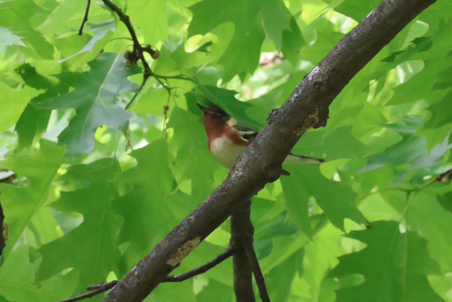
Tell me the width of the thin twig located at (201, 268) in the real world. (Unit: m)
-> 0.006 meters
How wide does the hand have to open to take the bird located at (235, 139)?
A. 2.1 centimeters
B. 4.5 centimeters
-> B. 4.5 centimeters
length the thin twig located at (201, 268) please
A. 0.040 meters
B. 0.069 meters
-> B. 0.069 meters
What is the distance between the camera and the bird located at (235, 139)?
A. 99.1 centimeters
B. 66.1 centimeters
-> B. 66.1 centimeters
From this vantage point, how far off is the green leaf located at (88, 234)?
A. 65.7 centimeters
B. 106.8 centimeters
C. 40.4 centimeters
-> A. 65.7 centimeters
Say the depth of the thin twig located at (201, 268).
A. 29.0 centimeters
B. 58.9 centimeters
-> B. 58.9 centimeters
